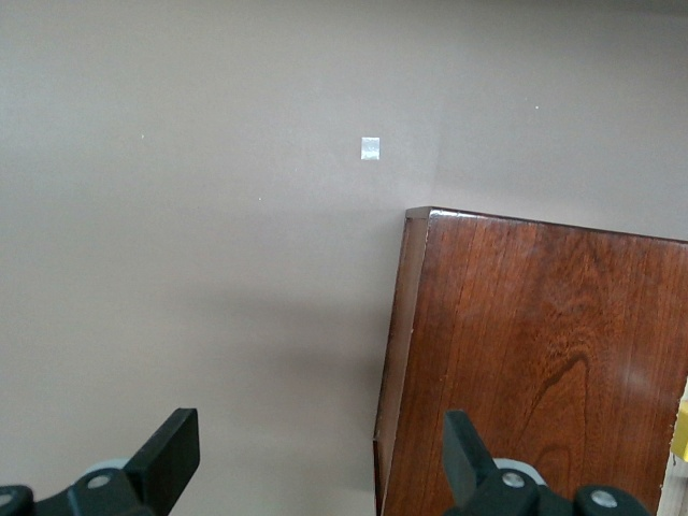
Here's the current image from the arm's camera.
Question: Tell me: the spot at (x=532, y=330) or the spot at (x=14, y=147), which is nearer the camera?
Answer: the spot at (x=532, y=330)

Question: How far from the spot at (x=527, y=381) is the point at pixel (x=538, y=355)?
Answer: 1.0 inches

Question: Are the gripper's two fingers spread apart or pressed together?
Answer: Spread apart

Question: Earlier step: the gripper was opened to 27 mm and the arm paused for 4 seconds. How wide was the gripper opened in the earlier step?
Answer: 27 mm

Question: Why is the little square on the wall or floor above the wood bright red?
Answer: It isn't red; it's whitish silver.

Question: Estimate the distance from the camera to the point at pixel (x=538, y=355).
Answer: 14.8 inches

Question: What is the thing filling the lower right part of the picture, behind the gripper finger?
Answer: It's a glossy reddish-brown wooden panel, like the side or top of a piece of furniture.

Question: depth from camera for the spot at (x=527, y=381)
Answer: 14.9 inches

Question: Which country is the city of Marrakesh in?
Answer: Marrakesh is in Morocco.

